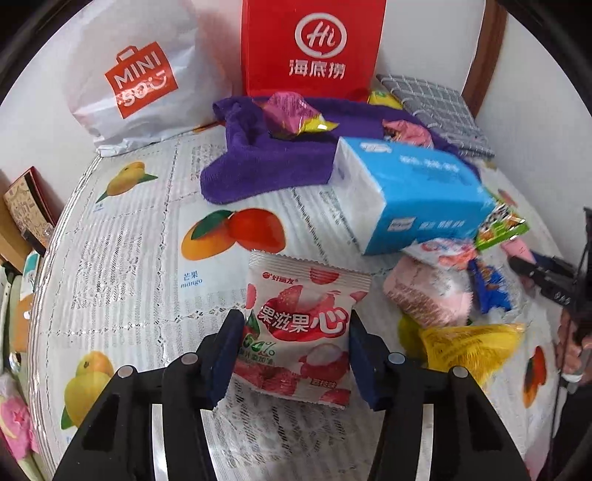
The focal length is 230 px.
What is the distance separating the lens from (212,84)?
9.70 inches

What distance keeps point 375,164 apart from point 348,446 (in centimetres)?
18.7

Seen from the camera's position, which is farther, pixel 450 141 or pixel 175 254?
pixel 450 141

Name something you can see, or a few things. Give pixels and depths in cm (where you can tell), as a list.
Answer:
- yellow bag (470, 344): 8.7 cm
- red paper bag (315, 48)
- white Miniso bag (141, 81)
- pale pink packet (426, 292): 13.6 cm
- blue tissue pack (414, 196): 13.6 cm
- purple towel (266, 163): 18.5 cm

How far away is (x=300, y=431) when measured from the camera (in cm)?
9.8

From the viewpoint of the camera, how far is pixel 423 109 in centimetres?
33.7

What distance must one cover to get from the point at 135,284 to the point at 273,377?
124 mm

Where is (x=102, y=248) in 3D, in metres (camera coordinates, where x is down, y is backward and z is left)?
(-0.008, -0.157, 0.175)

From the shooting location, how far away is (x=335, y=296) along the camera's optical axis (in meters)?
0.10

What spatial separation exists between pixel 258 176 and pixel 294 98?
0.430ft

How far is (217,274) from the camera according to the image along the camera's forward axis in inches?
6.03

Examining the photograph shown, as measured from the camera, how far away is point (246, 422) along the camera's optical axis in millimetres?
100

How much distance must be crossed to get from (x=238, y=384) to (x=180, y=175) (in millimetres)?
213

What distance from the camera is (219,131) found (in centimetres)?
27.9

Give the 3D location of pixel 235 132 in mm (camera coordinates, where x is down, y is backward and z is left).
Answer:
(-129, -206, 58)

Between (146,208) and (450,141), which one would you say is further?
(450,141)

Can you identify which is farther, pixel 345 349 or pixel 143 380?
pixel 345 349

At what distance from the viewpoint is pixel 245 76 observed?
0.27 meters
